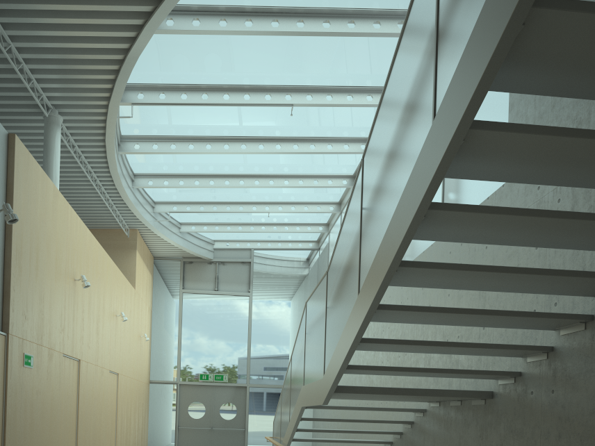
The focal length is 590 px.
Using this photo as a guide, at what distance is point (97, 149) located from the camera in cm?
1001

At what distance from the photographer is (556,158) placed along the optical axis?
2.85 meters

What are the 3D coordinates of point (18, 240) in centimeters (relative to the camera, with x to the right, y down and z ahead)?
(-296, 17, 648)

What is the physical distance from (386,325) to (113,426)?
5.92 m

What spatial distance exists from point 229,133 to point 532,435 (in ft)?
25.4

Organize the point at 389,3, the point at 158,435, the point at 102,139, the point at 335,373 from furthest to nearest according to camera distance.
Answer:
the point at 158,435 > the point at 102,139 > the point at 389,3 > the point at 335,373

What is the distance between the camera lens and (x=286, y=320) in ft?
56.2

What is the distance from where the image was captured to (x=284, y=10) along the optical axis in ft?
25.9

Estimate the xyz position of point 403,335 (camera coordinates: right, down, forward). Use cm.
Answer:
(150, 154, 831)

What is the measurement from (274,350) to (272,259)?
2.63 metres

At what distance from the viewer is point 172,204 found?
46.7 feet

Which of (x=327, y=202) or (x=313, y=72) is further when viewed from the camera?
(x=327, y=202)

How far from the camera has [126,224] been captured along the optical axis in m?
14.1

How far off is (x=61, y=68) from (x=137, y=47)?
1.08 m

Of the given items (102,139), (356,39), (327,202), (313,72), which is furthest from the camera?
(327,202)

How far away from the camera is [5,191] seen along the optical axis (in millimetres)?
6414

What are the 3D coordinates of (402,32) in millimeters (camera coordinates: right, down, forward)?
(561, -967, 3680)

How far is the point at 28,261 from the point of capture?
676cm

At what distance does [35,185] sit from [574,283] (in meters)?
5.88

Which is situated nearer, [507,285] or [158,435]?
[507,285]

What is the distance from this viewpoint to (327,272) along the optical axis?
18.5ft

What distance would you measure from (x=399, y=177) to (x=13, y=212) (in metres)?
4.59
